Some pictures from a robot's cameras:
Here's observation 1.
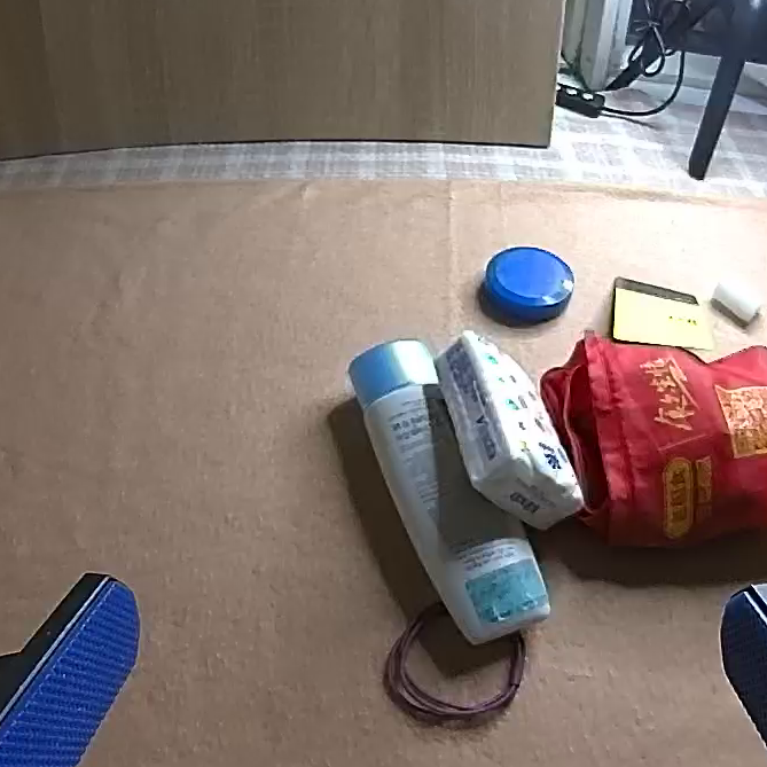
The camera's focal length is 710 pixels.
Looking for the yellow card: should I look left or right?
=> right
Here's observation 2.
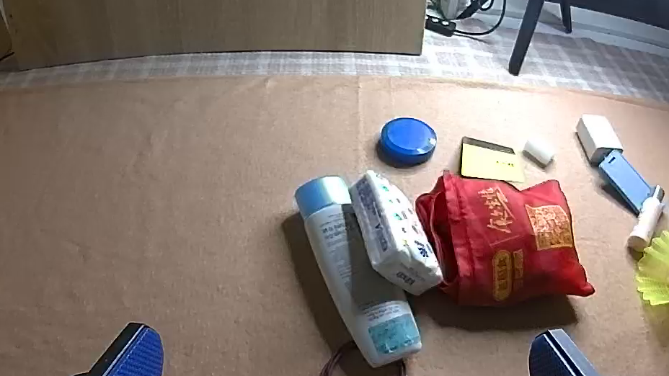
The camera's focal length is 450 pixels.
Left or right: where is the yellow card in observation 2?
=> right
